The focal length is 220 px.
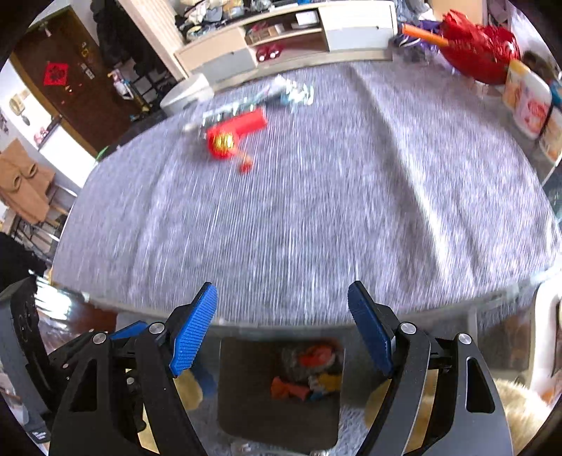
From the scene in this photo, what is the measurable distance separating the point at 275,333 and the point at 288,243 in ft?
0.235

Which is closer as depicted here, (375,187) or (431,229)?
(431,229)

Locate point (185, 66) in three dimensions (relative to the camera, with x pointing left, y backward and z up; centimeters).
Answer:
(67.2, -109.3, 117.2)

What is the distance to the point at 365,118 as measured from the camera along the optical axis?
0.215 m

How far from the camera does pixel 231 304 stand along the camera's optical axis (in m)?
0.165

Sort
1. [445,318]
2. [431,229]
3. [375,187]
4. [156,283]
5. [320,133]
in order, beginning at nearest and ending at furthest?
[445,318] → [431,229] → [375,187] → [156,283] → [320,133]

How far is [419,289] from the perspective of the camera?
0.410ft

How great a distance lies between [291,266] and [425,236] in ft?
0.353

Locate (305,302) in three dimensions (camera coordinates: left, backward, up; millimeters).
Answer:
(-18, -149, -52)

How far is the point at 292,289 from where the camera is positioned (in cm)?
15.6

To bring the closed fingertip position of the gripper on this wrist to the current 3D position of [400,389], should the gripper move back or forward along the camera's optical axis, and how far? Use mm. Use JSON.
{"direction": "back", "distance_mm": 86}

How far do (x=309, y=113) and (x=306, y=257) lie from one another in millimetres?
191

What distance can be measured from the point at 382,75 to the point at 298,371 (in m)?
0.611

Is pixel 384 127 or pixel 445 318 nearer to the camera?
pixel 445 318

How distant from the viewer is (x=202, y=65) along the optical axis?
110.8cm

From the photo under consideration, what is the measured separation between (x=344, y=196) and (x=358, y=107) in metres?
0.142

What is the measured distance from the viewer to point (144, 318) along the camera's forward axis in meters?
0.190

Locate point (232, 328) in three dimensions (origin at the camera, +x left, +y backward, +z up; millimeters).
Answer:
(38, -157, -78)

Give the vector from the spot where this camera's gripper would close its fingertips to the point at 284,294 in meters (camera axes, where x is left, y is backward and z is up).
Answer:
(-0.002, -0.027, -0.011)

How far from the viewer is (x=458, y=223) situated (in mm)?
134

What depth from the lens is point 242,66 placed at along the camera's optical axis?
1153 millimetres

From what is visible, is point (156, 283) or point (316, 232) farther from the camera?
point (156, 283)

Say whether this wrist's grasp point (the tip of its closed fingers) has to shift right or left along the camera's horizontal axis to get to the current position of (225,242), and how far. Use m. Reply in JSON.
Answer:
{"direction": "left", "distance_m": 0.051}

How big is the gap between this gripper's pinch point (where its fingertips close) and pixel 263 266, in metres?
0.046

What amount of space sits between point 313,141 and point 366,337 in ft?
0.656

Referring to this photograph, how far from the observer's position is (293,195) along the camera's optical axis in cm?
19.5

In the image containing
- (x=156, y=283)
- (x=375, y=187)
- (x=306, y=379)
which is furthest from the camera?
(x=306, y=379)
